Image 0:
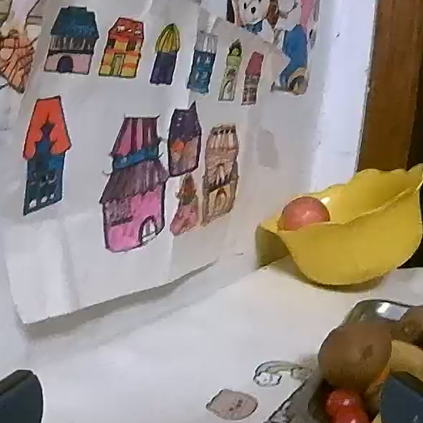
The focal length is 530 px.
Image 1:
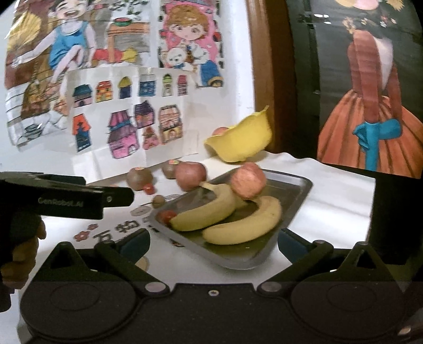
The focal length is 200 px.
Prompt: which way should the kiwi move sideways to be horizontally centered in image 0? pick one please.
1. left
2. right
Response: 1. left

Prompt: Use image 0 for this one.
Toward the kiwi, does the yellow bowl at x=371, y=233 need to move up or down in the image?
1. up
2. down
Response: 2. down

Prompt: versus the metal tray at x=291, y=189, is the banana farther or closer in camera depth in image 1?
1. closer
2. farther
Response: 1. closer

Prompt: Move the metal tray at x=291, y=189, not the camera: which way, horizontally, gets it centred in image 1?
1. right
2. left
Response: 2. left

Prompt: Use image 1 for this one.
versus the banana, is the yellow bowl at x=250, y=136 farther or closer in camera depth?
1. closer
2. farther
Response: 2. farther

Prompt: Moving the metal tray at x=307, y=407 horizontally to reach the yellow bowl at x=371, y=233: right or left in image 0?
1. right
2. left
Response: 1. right

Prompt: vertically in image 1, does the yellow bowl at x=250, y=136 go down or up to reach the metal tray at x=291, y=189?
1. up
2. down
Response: 2. down

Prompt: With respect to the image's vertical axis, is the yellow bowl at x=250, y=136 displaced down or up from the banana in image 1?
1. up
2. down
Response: 1. up

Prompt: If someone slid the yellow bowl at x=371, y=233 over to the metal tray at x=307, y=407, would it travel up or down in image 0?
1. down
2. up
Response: 1. down

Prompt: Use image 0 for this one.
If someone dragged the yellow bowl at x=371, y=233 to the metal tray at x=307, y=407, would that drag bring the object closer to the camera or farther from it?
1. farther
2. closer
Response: 2. closer

